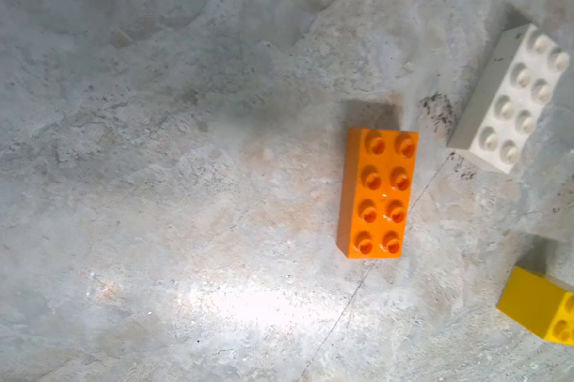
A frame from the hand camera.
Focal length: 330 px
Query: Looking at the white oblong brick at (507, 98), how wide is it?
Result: Around 3.7 centimeters.
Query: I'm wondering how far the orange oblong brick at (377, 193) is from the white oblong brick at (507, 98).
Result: Around 8.3 centimeters.
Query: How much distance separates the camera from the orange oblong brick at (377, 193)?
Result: Around 16.9 centimeters.
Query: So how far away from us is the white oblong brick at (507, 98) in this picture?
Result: Around 17.1 centimeters.
